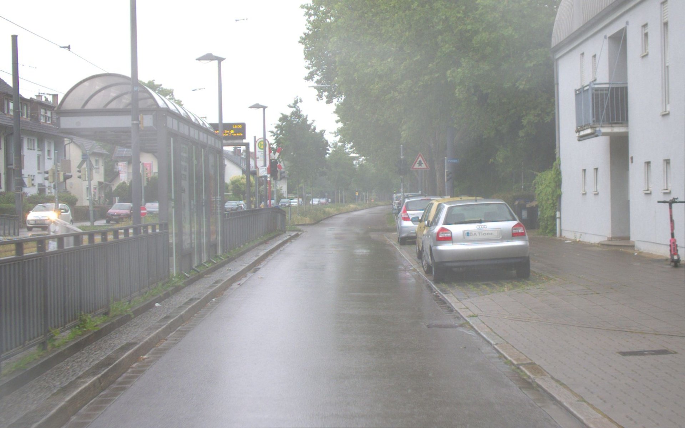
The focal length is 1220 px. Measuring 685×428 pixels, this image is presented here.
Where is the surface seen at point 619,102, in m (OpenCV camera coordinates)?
(6.38, -2.42, 27.94)

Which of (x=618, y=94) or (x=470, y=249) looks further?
(x=618, y=94)

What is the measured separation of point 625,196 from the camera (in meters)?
30.1

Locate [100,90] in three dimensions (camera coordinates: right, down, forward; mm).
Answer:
(-4066, -2007, 20773)

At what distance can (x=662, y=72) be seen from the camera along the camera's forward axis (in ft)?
84.8

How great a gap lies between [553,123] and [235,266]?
82.8ft

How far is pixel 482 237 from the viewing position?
824 inches

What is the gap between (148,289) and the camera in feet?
49.1

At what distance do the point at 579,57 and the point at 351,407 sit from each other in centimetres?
2814

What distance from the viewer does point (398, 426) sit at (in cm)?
820

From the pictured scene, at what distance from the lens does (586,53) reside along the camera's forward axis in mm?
34322

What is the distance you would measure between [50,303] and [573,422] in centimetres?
438

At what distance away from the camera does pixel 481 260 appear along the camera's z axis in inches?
820

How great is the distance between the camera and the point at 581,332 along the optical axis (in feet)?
44.5

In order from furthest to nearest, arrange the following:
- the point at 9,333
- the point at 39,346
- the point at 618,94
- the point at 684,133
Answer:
1. the point at 618,94
2. the point at 684,133
3. the point at 39,346
4. the point at 9,333

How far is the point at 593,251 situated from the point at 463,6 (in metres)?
16.6

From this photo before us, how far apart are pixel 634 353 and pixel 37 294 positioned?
5.61 meters

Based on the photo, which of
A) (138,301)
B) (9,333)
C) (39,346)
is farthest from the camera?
(138,301)

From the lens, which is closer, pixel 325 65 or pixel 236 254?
pixel 236 254

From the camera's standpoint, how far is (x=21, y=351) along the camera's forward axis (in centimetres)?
915

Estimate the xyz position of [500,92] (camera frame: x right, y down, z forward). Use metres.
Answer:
(5.34, -3.91, 40.89)

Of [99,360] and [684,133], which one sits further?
[684,133]

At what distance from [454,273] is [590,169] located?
14.0 metres
